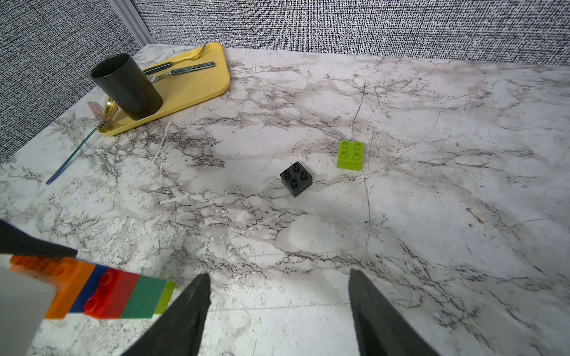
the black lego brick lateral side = right
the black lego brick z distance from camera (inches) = 10.7
